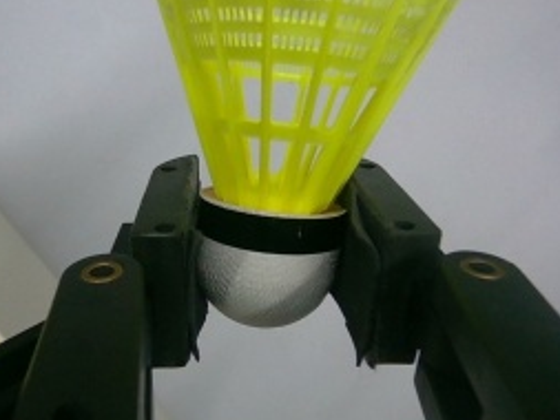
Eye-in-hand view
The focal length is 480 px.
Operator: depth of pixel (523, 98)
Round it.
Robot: 12 in
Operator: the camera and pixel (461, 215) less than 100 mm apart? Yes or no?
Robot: no
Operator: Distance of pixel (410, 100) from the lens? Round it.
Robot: 12 in
